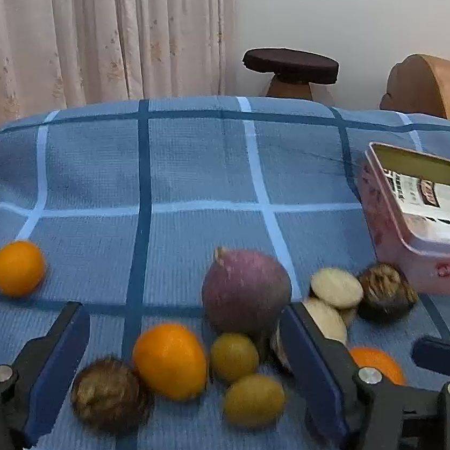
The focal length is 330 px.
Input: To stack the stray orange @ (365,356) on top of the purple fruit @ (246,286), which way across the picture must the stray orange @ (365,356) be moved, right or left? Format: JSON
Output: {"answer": "left"}
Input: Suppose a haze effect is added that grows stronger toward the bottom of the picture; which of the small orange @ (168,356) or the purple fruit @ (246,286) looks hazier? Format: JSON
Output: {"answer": "the small orange"}
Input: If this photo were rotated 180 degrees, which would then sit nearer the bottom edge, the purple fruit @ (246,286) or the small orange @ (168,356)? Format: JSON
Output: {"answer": "the purple fruit"}
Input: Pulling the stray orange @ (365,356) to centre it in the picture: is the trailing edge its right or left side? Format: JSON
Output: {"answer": "right"}
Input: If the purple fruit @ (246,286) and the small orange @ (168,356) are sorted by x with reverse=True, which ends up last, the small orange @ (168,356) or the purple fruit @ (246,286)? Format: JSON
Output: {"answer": "the small orange"}
